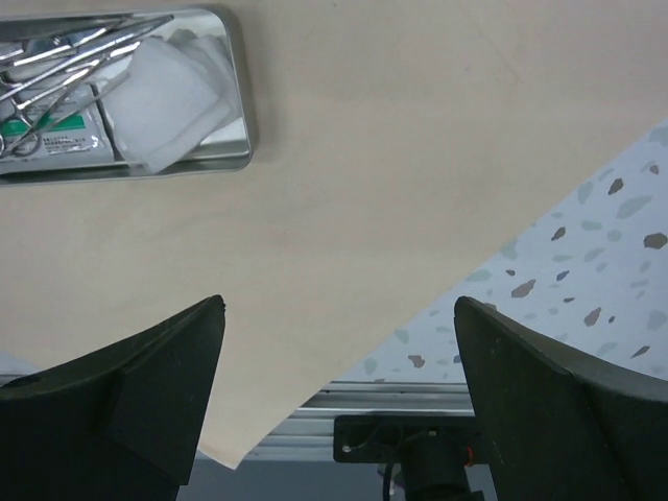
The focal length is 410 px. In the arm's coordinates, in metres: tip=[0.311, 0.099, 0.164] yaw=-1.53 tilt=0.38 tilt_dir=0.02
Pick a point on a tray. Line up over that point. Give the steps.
Tray: pixel (242, 94)
Going straight down, the gripper lands at: (338, 178)
Offset right in the image ≈ -0.057 m
Offset up in the image ≈ 0.055 m
Image right, in the arm's axes = (cos(yaw), sin(yaw)) = (cos(-1.53), sin(-1.53)) = (0.041, -0.999)
Image up, in the arm's axes = (-sin(yaw), cos(yaw)) = (0.999, 0.041)
Move = offset right × image right + offset up × image up = -0.057 × (0.041, -0.999) + 0.055 × (0.999, 0.041) = (0.053, 0.059) m
New position = tip + move = (0.311, 0.099) + (0.053, 0.059) = (0.364, 0.158) m
Length of the move = √(0.053² + 0.059²) = 0.079 m
Already lined up (within 0.02 m)? 0.079 ≥ 0.02, so no
